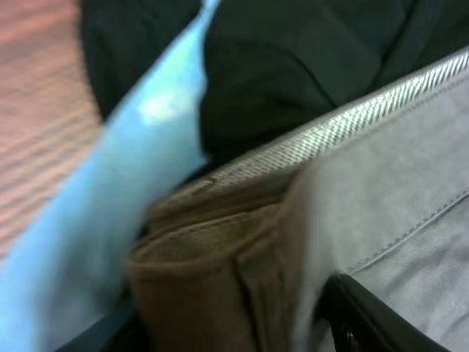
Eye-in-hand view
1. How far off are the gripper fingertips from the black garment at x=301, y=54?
Around 8.1 cm.
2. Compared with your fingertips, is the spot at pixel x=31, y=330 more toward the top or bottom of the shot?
Bottom.
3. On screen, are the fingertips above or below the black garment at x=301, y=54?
Below.
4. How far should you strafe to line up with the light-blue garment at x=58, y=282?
5.9 cm left.
